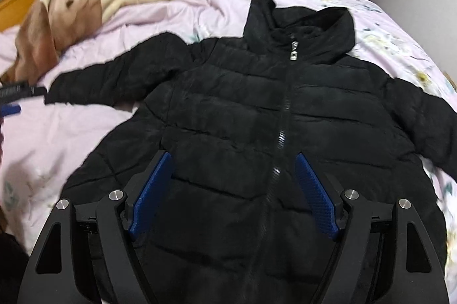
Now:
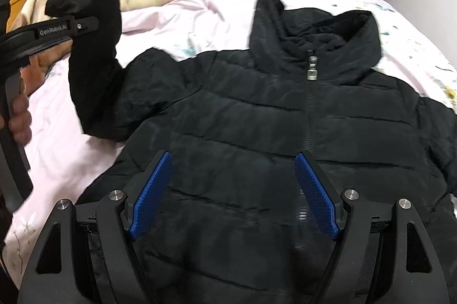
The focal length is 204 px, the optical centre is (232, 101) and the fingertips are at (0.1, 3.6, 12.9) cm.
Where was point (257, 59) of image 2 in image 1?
[250, 43]
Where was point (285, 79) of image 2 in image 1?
[271, 57]
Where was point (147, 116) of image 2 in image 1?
[162, 80]
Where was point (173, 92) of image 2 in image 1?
[183, 63]
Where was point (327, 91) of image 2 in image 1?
[305, 67]
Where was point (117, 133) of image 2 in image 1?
[135, 94]
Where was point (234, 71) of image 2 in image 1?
[230, 51]
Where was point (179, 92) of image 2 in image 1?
[188, 64]
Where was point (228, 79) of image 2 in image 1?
[226, 56]
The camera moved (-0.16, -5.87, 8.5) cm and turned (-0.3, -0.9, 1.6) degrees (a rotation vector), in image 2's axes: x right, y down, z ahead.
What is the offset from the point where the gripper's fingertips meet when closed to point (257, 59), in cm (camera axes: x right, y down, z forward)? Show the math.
In image 1: (250, 43)
Lens distortion: too large to triangulate
Estimated depth ≈ 36.1 cm
Right of the camera ≈ 4.6 cm
Down from the camera ≈ -7.6 cm
From the fingertips = (right, down, depth) - fingertips = (4.6, -7.6, 36.1) - (0.1, 3.6, 12.9) = (4.5, -11.2, 23.2) cm
Is that point where the fingertips would close? no
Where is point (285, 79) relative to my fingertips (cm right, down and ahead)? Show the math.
In image 1: (271, 57)
Lens distortion: too large to triangulate
Estimated depth ≈ 32.6 cm
Right of the camera ≈ 8.8 cm
Down from the camera ≈ -3.7 cm
From the fingertips = (right, down, depth) - fingertips = (8.8, -3.7, 32.6) - (0.1, 3.6, 12.9) = (8.7, -7.3, 19.7) cm
Is that point where the fingertips would close? no
